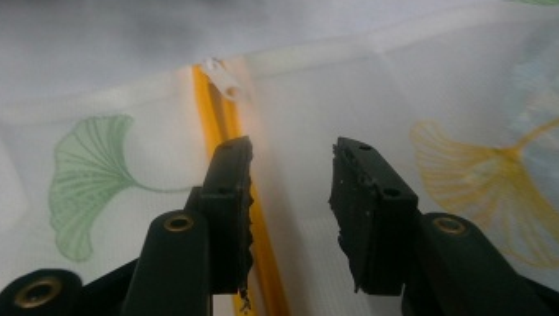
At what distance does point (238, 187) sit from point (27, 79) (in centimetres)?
12.7

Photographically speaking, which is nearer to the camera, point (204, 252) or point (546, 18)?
point (204, 252)

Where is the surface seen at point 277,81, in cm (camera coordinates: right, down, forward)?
(-0.1, -3.2, 14.7)

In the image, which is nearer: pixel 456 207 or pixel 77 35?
pixel 456 207

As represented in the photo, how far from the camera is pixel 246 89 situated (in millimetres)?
145

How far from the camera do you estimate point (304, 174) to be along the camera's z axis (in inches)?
5.13

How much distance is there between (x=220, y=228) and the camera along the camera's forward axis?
0.073 m

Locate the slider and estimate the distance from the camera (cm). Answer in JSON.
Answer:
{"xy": [227, 79], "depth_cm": 14.2}

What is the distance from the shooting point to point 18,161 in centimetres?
12.8

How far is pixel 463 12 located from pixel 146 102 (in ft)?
0.483

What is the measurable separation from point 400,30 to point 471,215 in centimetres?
8.7

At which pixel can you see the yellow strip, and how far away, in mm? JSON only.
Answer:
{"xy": [271, 288], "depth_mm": 113}

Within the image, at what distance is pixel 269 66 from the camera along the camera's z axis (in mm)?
151

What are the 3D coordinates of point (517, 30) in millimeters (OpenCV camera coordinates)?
(103, -56, 160)

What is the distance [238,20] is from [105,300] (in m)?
0.137

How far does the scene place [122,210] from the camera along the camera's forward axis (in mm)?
122

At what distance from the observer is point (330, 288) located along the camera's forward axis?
115 millimetres

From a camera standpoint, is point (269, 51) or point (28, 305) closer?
point (28, 305)

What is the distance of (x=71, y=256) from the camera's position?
0.115 m
